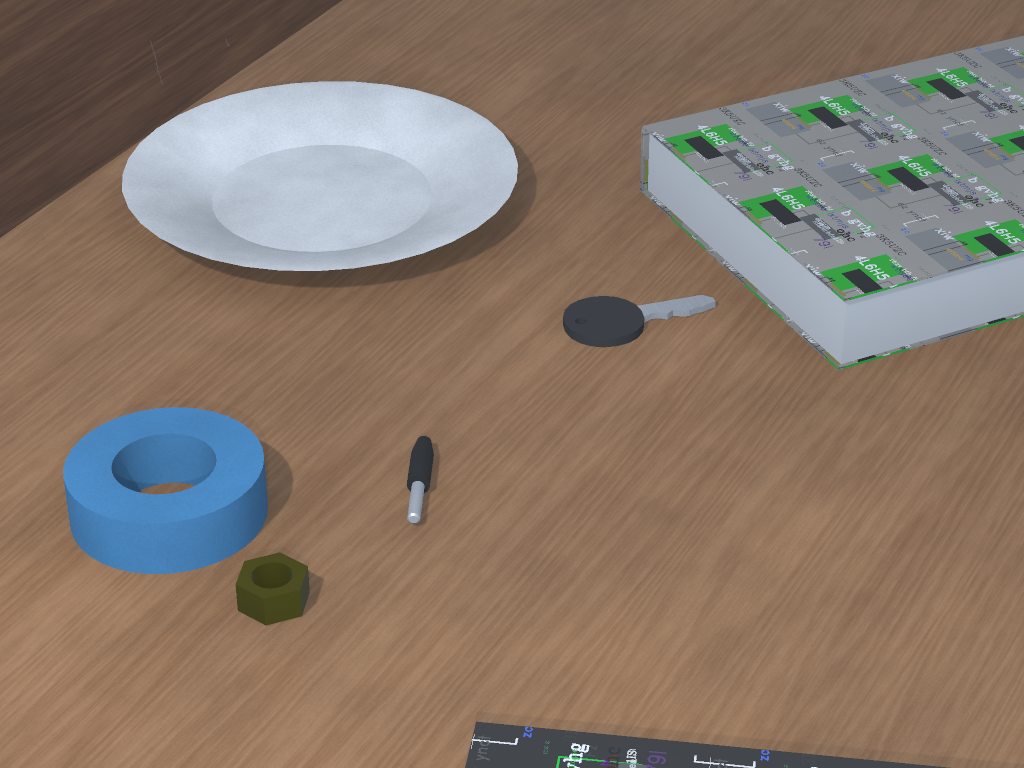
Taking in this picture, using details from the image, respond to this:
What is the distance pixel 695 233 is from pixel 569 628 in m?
0.233

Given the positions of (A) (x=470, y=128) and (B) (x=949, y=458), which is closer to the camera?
(B) (x=949, y=458)

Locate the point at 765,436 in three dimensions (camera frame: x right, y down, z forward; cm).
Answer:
(8.2, 1.7, 76.8)

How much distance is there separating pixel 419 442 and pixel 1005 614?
191 mm

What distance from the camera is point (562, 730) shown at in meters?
0.631

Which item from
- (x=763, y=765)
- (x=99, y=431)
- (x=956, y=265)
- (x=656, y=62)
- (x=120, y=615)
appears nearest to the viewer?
(x=763, y=765)

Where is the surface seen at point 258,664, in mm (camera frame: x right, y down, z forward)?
(-72, 80, 674)

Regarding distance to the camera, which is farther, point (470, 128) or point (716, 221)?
point (470, 128)

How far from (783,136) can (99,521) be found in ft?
1.033

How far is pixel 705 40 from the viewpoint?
101.5 cm

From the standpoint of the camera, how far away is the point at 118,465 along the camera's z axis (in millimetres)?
731

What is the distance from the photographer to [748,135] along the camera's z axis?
34.70 inches

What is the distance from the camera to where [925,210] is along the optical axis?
83.4 centimetres

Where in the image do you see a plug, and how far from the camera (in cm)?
(419, 476), 73.8 cm

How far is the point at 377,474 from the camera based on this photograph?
2.465ft

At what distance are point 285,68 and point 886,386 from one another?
0.328m

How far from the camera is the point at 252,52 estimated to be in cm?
132.9

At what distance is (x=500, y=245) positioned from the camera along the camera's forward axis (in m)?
0.871
